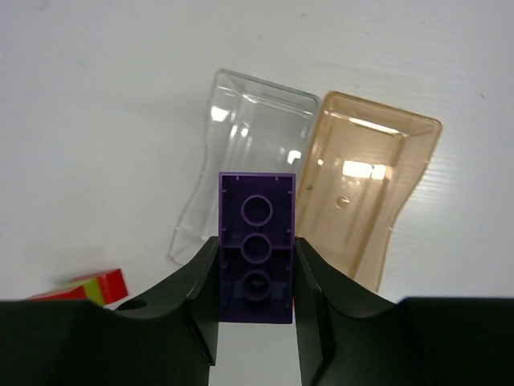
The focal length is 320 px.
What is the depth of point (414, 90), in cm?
26.4
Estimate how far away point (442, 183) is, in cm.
27.0
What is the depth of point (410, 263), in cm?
28.4
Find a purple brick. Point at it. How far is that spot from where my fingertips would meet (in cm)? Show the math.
Where the fingertips would meet: pixel (256, 243), depth ≈ 14.9 cm
Purple brick: pixel (257, 241), depth ≈ 13.1 cm
Forward = object depth - fingertip depth = 13.1 - 14.9 = -1.8 cm
Right of the fingertips ≈ 0.1 cm
Down from the fingertips ≈ -0.3 cm
Distance = √(forward² + right² + down²) = √((-1.8)² + 0.1² + (-0.3)²) = 1.8 cm
